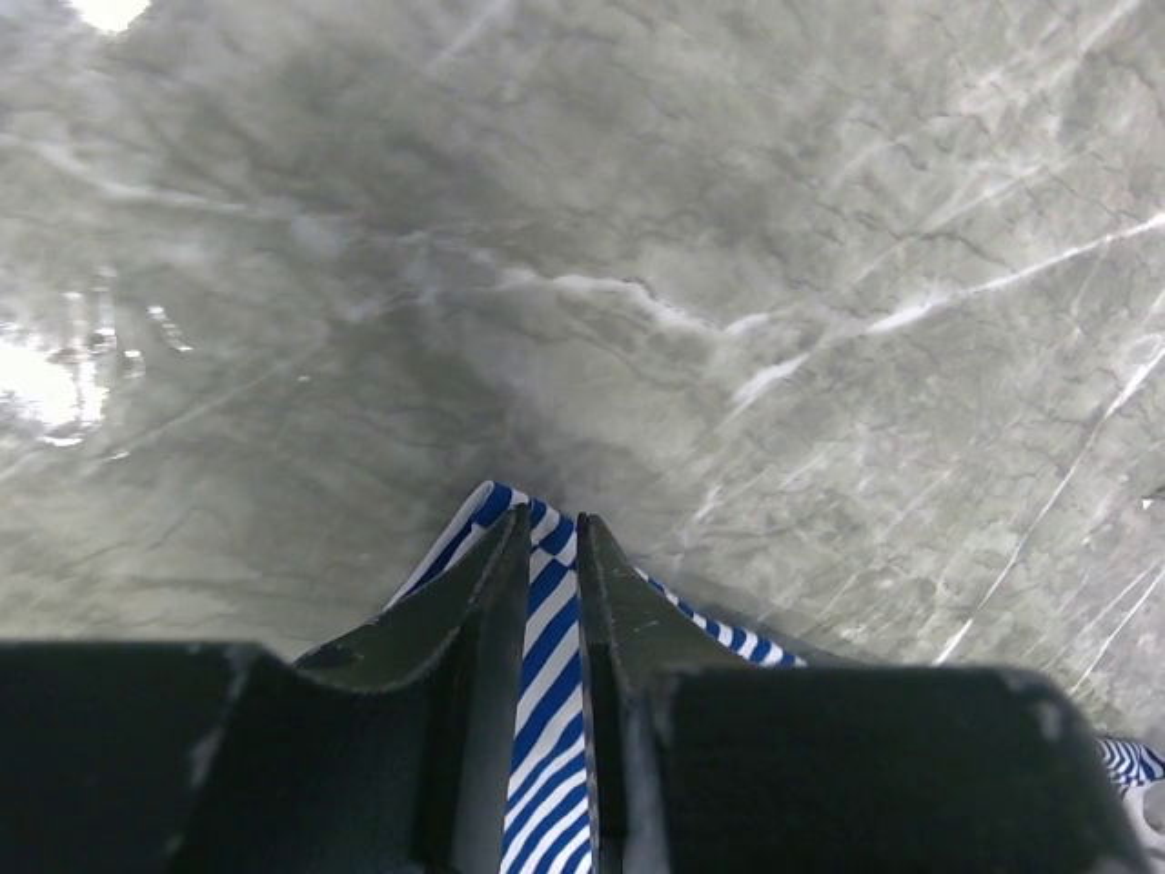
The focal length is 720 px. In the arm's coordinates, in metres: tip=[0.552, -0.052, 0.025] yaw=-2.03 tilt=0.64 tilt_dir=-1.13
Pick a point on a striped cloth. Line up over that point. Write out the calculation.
Striped cloth: pixel (548, 827)
Going straight down, the gripper lands at: (539, 511)
Offset right in the picture ≈ 0.002 m
Offset up in the picture ≈ -0.101 m
Picture right, in the arm's axes = (cos(yaw), sin(yaw)) = (cos(-2.03), sin(-2.03)) = (-0.443, -0.896)
Picture up, in the arm's axes = (-sin(yaw), cos(yaw)) = (0.896, -0.443)
Move = offset right × picture right + offset up × picture up = 0.002 × (-0.443, -0.896) + (-0.101) × (0.896, -0.443) = (-0.091, 0.043) m
Target = tip + move = (0.552, -0.052) + (-0.091, 0.043) = (0.461, -0.009) m
Length of the move = √((-0.091)² + 0.043²) = 0.101 m
Lined up to begin with (within 0.02 m)? 0.101 ≥ 0.02, so no
